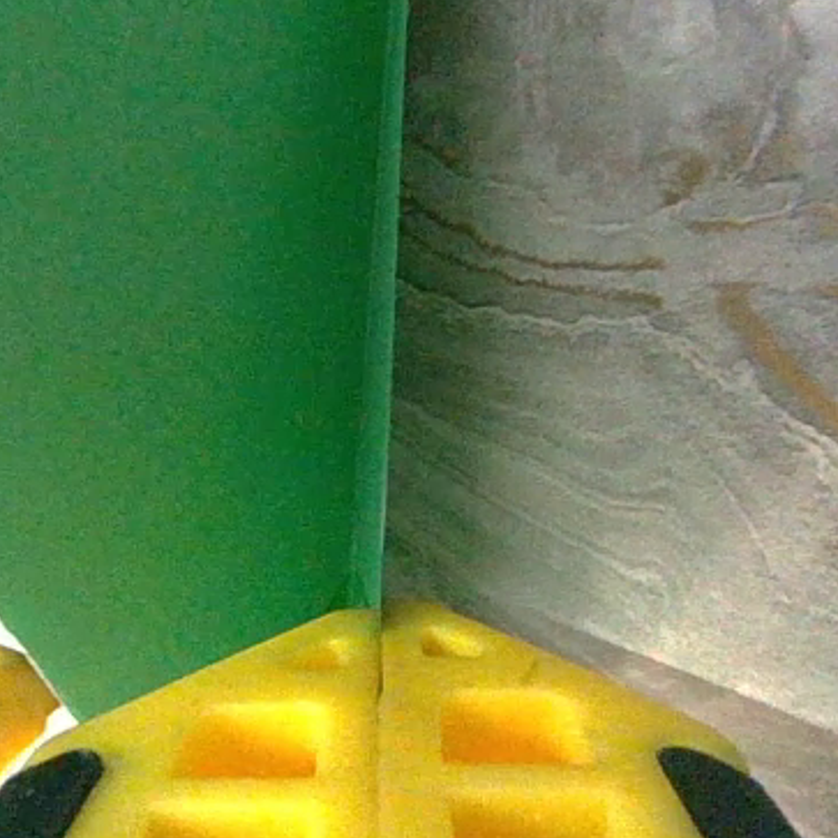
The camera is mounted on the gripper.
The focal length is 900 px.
In this wrist-cam shot, is the green paper sheet at <47, 165> on the left or the right side of the fingers? Reply in plain English. Going by the photo, left.
In the wrist-mounted camera's picture, how far above or below the tool's aim does the green paper sheet at <47, 165> appear? Reply in plain English. Roughly 5.1 cm up.
So how far away from us is the green paper sheet at <47, 165> in this picture? Reply in plain English. I'd estimate 7.6 cm.
